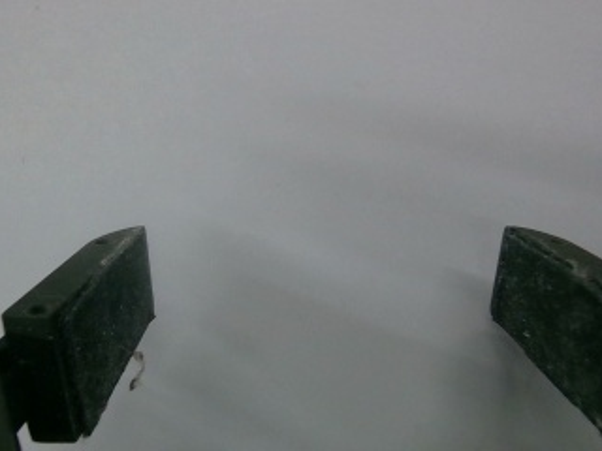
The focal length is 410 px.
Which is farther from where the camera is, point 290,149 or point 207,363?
point 290,149

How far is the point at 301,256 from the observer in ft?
0.376

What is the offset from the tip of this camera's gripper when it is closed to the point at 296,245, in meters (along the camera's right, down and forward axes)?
(-0.007, -0.001, 0.003)

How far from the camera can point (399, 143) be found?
0.127 meters

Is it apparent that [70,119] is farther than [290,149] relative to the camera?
Yes

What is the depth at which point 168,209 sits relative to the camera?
0.127 meters

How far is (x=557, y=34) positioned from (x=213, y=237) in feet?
0.431

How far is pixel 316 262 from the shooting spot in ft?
0.371

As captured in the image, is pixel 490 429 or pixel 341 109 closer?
pixel 490 429

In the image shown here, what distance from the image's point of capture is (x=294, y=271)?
113mm

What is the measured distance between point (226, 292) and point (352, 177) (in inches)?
1.97

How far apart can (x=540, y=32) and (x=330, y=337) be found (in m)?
0.124

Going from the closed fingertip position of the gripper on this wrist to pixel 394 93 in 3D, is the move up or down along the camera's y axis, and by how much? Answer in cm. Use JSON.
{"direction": "up", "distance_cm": 5.1}

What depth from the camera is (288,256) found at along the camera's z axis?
11.5 cm

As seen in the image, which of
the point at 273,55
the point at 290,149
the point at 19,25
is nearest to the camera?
the point at 290,149

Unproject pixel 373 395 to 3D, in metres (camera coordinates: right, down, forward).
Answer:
(0.017, 0.041, 0.099)

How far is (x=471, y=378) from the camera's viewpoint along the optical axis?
98mm

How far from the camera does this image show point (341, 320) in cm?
10.6

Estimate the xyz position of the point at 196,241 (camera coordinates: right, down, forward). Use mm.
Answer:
(-31, 5, 120)

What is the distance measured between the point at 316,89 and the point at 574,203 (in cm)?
8.5

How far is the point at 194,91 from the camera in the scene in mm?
148

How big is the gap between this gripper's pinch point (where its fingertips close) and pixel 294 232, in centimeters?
1.0

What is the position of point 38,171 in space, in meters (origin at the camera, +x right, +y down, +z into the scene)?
(-0.093, -0.019, 0.141)

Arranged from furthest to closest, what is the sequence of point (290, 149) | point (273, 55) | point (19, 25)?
point (19, 25) > point (273, 55) > point (290, 149)

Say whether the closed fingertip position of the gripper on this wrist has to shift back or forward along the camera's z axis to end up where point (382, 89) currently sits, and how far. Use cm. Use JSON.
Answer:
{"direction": "forward", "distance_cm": 2.6}

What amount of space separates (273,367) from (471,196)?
0.072m

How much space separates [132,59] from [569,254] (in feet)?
0.531
